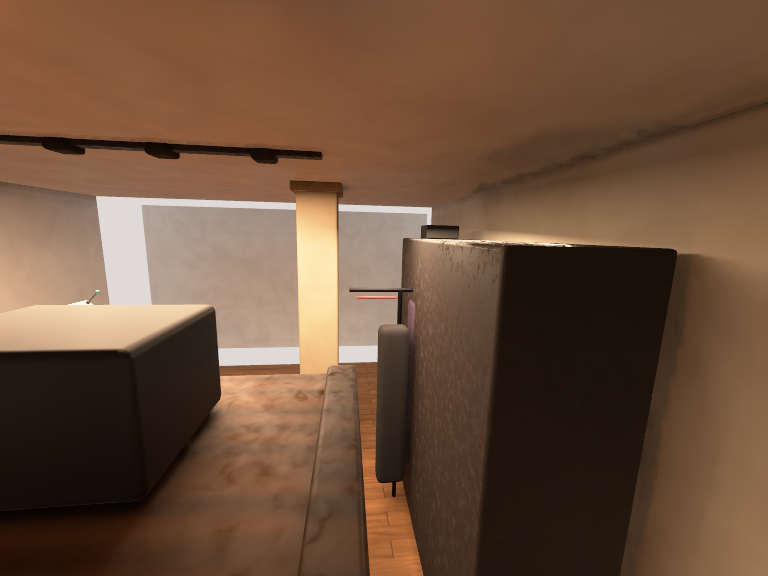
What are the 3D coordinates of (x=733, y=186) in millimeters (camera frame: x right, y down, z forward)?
(1154, -335, 1035)

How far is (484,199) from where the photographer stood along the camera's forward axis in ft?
9.557

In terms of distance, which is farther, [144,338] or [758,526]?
[758,526]

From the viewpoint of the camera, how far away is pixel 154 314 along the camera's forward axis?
0.358 meters

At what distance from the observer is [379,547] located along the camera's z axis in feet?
7.588

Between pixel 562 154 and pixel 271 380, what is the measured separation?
1753mm

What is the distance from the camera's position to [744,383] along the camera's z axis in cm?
100.5

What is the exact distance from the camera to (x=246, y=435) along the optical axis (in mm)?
375

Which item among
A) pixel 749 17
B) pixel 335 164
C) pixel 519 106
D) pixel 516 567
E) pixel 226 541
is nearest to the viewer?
pixel 226 541

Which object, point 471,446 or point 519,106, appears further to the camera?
point 471,446

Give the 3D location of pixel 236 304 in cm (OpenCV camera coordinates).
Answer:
(-284.8, 31.9, 605.1)

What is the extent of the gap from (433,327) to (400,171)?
3.509 ft

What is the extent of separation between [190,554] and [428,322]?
1.814 m

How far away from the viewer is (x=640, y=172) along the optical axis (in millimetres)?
1363

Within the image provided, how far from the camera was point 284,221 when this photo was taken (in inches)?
232.07

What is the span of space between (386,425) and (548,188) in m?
2.018

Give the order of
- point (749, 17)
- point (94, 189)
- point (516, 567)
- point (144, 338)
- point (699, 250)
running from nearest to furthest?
point (144, 338)
point (749, 17)
point (699, 250)
point (516, 567)
point (94, 189)

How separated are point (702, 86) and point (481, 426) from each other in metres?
1.251

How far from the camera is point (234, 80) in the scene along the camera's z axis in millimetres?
895

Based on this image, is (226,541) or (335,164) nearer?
(226,541)

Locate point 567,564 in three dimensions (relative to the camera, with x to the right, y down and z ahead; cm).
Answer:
(76.5, 115.3, 130.7)

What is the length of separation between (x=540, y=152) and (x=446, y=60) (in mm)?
1030

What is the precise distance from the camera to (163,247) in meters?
5.729
